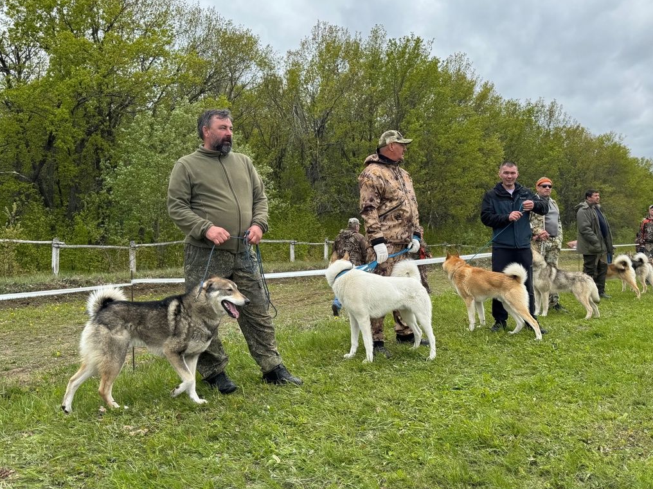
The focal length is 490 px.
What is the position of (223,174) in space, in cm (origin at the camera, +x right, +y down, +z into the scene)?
(-92, -64, 452)

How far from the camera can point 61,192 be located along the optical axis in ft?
89.2

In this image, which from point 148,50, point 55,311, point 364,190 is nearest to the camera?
point 364,190

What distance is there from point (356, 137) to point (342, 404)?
24804 millimetres

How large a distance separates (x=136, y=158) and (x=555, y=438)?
64.3 feet

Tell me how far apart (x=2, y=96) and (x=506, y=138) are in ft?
101

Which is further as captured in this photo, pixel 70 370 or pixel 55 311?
pixel 55 311

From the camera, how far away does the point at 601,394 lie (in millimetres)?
4068

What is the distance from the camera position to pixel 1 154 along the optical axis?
2412 cm

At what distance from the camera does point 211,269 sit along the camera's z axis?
4539 mm

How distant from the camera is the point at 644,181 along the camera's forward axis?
46575 mm

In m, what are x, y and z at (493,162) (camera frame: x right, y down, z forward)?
(10.56, -5.21, 30.39)

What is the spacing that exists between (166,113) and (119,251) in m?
6.69

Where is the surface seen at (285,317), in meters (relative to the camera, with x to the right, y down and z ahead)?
(-0.77, 1.37, 9.47)

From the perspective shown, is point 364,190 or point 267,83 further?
point 267,83

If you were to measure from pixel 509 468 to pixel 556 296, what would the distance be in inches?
264

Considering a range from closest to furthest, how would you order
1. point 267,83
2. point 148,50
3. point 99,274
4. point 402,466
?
point 402,466 < point 99,274 < point 148,50 < point 267,83

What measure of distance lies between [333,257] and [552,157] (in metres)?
34.3

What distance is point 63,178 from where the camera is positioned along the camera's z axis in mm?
26063

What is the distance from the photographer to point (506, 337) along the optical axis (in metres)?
6.34

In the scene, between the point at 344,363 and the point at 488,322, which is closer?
the point at 344,363

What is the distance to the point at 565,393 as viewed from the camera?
4.16 metres

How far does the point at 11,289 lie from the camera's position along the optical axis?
1234cm
